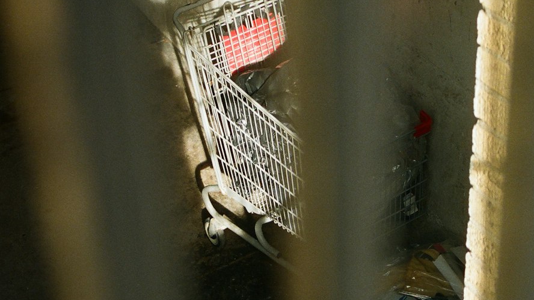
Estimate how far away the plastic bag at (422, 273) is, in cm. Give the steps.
Edges: (380, 286), (451, 286)
Physical span ≈ 21.3 cm
Span in pixels = 451 - 380 = 71 px
Focal length ≈ 870 px
Depth = focal length * physical span / span in pixels = 870 * 21.3 / 71 = 261.0 cm
